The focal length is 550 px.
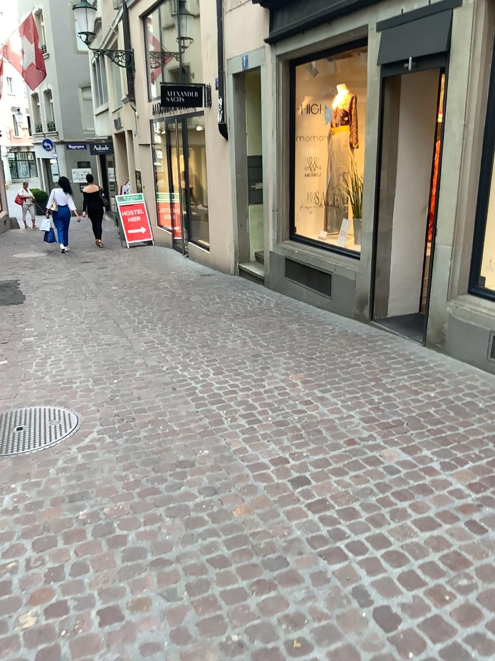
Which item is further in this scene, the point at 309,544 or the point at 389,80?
the point at 389,80

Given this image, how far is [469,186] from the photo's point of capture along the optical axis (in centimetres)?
391

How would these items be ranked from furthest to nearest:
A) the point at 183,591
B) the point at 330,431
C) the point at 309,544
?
the point at 330,431, the point at 309,544, the point at 183,591

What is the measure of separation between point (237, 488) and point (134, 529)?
1.76ft

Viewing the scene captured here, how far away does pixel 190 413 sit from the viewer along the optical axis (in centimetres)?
356

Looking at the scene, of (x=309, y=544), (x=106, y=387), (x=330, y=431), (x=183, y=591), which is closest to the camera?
(x=183, y=591)

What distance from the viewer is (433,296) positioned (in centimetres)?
433

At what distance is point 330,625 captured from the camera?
1.82m

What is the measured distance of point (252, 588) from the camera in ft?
6.56

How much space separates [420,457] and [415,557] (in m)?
0.79

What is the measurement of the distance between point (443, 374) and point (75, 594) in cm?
288

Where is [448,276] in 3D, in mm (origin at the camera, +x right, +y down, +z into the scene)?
(1549, -359, 4207)

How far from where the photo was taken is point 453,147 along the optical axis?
3904 millimetres

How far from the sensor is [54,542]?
229cm

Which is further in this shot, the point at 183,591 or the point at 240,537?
the point at 240,537

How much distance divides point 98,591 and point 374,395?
220cm

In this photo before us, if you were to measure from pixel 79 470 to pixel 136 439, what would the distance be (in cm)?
42

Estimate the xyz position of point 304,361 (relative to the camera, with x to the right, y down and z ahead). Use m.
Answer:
(0.46, 0.30, 4.38)

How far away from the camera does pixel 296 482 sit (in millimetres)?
2676

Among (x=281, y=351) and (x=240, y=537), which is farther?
(x=281, y=351)

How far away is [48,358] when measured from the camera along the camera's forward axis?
4648 mm

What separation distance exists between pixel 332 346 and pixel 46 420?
7.78 ft

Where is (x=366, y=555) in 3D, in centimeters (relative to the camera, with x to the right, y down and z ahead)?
(47, 90, 214)
